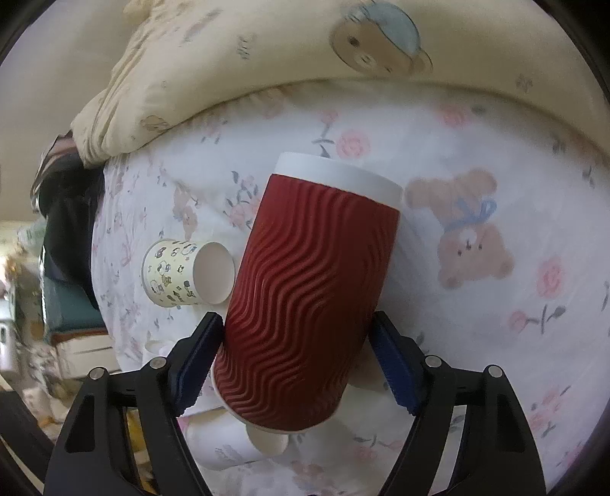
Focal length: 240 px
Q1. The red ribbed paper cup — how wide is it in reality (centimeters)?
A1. 6.1 centimeters

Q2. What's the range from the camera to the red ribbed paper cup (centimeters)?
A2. 7.9 centimeters

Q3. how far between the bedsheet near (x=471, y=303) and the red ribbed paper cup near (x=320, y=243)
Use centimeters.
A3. 8.9 centimeters

